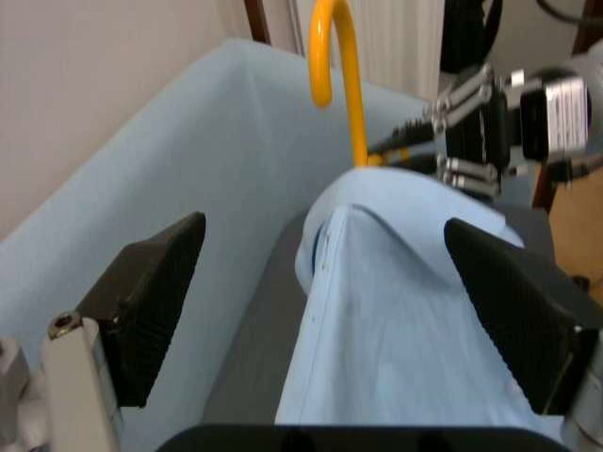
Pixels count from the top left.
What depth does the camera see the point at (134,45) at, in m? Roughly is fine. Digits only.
0.58

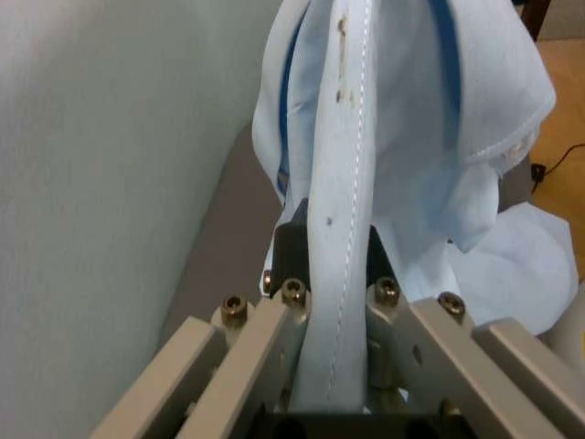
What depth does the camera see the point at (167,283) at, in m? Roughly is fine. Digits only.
0.56

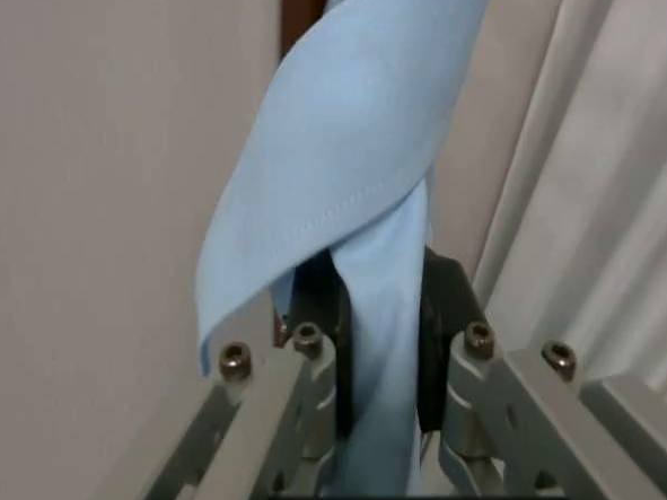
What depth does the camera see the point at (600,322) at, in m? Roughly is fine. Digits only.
0.46

